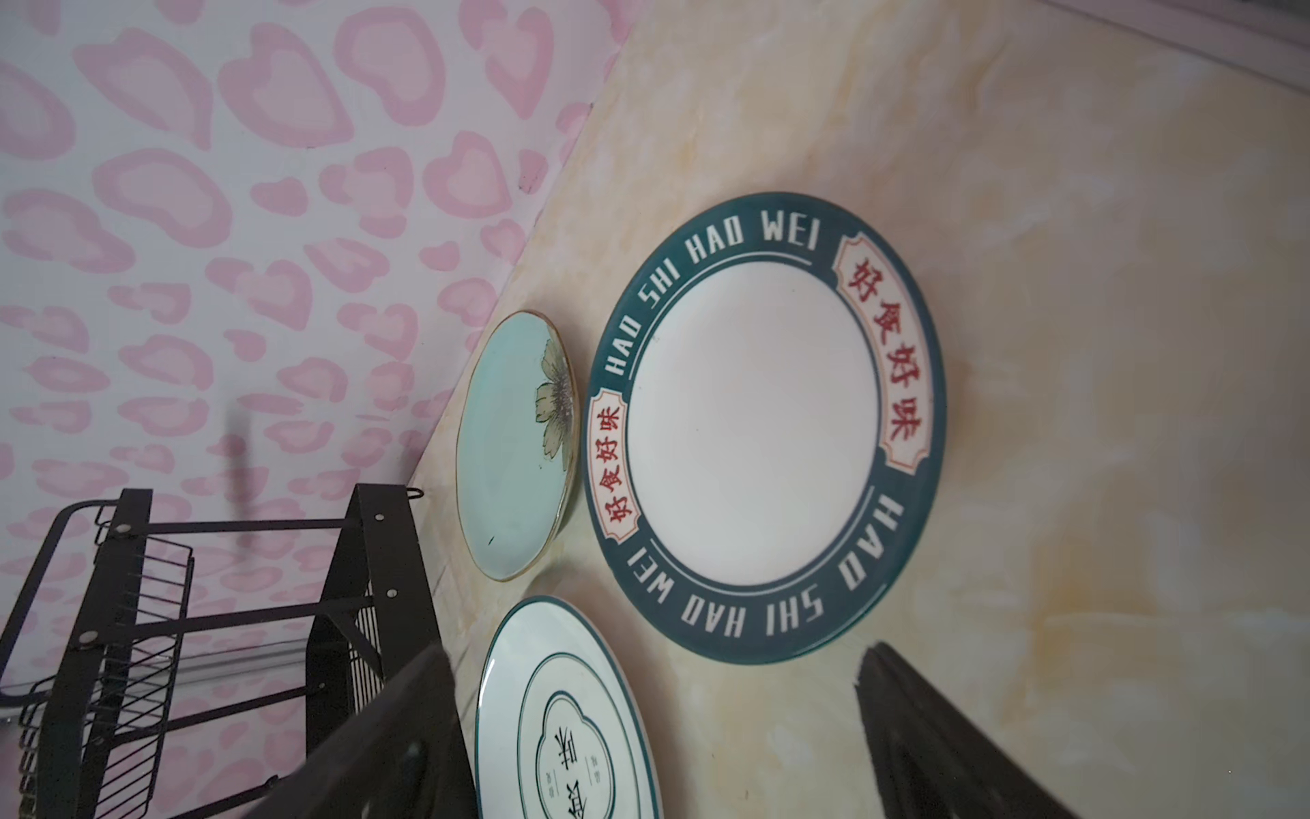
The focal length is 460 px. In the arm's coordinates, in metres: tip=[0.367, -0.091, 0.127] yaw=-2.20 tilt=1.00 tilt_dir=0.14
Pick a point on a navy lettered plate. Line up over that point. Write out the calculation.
Navy lettered plate: at (766, 407)
Where the gripper would land: (861, 605)
Gap right in the picture ≈ -0.052 m
Gap up in the picture ≈ 0.077 m
Picture right, in the arm's axes = (cos(yaw), sin(yaw)) = (cos(-2.20), sin(-2.20)) = (-0.589, -0.808)
Picture up, in the arm's axes = (-sin(yaw), cos(yaw)) = (0.808, -0.589)
Move = gap right × picture right + gap up × picture up = -0.052 × (-0.589, -0.808) + 0.077 × (0.808, -0.589) = (0.093, -0.003) m
New position = tip + move = (0.367, -0.091) + (0.093, -0.003) = (0.460, -0.094) m
Length of the move = √(0.093² + (-0.003)²) = 0.093 m
Lined up already (within 0.02 m)? 0.093 ≥ 0.02, so no
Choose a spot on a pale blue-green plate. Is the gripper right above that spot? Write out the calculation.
Pale blue-green plate: at (516, 450)
Where the gripper would land: (861, 605)
Gap right in the picture ≈ -0.295 m
Gap up in the picture ≈ 0.074 m
Picture right, in the arm's axes = (cos(yaw), sin(yaw)) = (cos(-2.20), sin(-2.20)) = (-0.589, -0.808)
Picture up, in the arm's axes = (-sin(yaw), cos(yaw)) = (0.808, -0.589)
Move = gap right × picture right + gap up × picture up = -0.295 × (-0.589, -0.808) + 0.074 × (0.808, -0.589) = (0.234, 0.195) m
New position = tip + move = (0.367, -0.091) + (0.234, 0.195) = (0.601, 0.104) m
Length of the move = √(0.234² + 0.195²) = 0.305 m
Lined up (within 0.02 m)? 0.305 ≥ 0.02, so no
